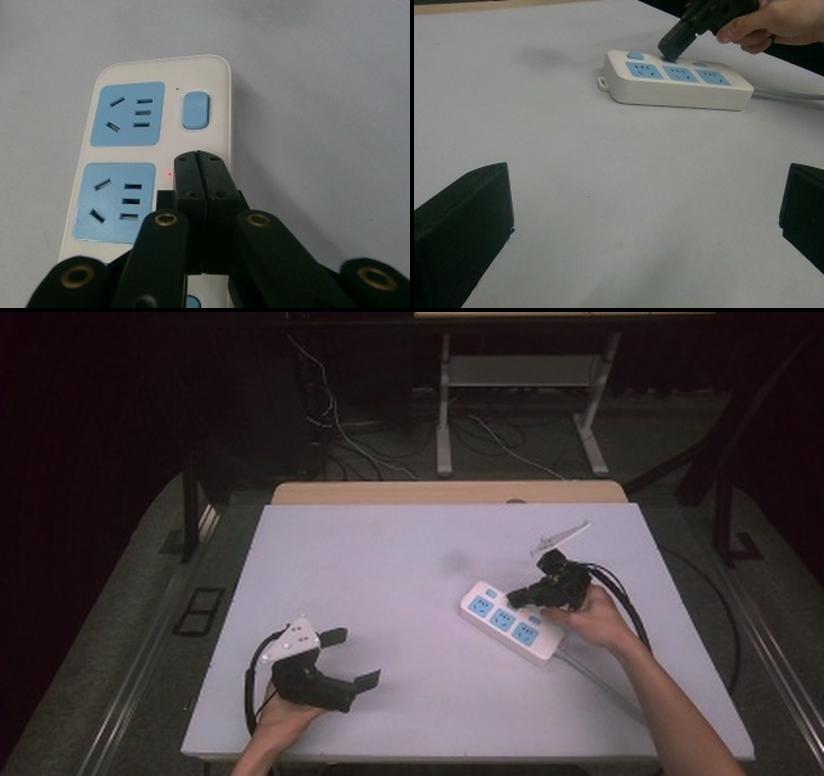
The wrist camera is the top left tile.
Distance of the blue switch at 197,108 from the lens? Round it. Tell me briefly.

The blue switch at 197,108 sits 12 centimetres from the camera.

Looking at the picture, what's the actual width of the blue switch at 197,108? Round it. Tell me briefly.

The blue switch at 197,108 has a width of 1 centimetre.

